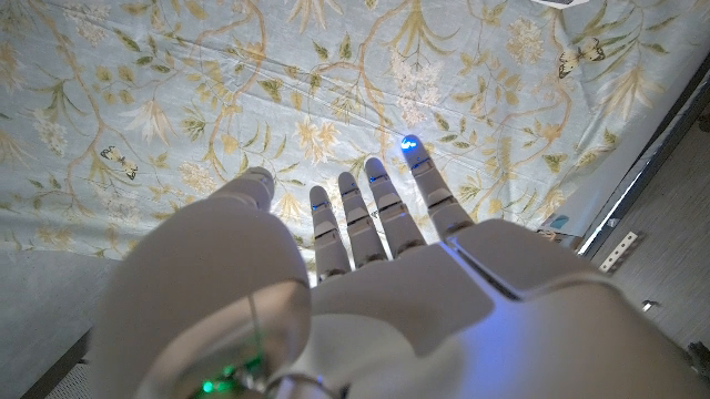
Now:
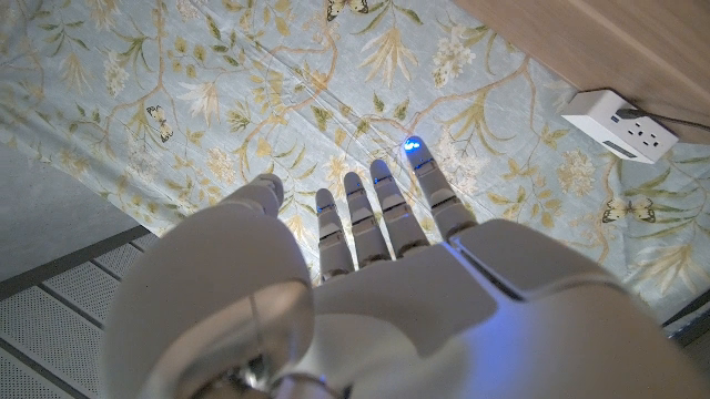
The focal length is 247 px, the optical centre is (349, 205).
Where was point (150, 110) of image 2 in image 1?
[104, 153]
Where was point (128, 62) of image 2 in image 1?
[58, 114]
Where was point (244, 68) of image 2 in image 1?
[177, 70]
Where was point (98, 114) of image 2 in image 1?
[55, 180]
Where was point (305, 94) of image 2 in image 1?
[248, 72]
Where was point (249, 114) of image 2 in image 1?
[201, 116]
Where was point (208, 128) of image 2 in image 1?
[168, 147]
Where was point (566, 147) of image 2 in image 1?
[509, 20]
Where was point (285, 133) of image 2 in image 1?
[244, 120]
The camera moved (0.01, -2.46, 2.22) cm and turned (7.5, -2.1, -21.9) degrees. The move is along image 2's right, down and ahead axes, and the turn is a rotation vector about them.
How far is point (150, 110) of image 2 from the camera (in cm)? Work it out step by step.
Match in image 1: (104, 153)
Lens distortion: small, but non-square pixels can throw off triangulation
Depth by eye ≈ 63.2 cm
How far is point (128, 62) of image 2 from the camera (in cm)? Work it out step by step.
Match in image 1: (58, 114)
Lens distortion: small, but non-square pixels can throw off triangulation
Depth by eye ≈ 61.1 cm
